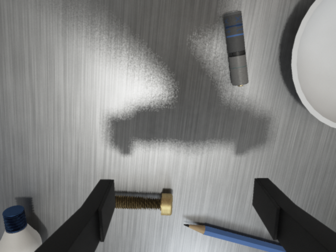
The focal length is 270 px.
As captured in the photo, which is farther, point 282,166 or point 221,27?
point 282,166

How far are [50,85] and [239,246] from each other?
18.8 centimetres

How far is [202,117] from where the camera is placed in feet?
0.606

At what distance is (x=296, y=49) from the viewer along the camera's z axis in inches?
5.93

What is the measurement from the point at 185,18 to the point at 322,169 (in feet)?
0.480

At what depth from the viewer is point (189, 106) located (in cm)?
18.3

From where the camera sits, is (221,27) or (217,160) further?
(217,160)

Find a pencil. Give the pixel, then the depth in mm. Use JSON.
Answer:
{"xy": [236, 238], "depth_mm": 203}

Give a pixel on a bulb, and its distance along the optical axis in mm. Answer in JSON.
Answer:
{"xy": [18, 232], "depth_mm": 186}

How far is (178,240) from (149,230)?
0.98 inches

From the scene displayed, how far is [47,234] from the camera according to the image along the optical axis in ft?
0.690

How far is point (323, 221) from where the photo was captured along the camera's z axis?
8.15 inches

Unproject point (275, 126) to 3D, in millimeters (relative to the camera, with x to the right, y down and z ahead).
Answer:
(75, 1, 186)

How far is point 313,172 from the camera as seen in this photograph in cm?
19.6

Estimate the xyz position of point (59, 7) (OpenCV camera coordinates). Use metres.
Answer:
(-0.068, -0.074, 0.166)

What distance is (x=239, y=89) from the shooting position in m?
0.179

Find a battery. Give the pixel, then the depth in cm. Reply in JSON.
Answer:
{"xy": [236, 48], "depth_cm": 16.2}

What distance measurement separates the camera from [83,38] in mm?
170

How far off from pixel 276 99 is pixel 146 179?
108 mm

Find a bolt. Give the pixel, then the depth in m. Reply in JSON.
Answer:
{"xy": [146, 203], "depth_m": 0.191}
